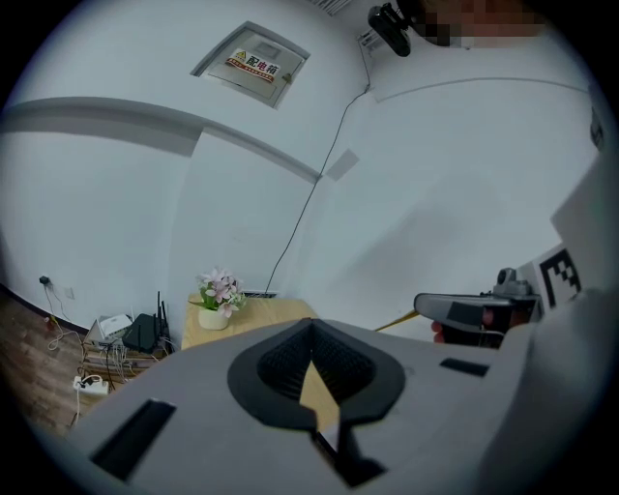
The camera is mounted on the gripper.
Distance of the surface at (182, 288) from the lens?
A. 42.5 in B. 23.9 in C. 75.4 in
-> B
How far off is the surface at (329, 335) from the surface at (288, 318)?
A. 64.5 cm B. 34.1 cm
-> A
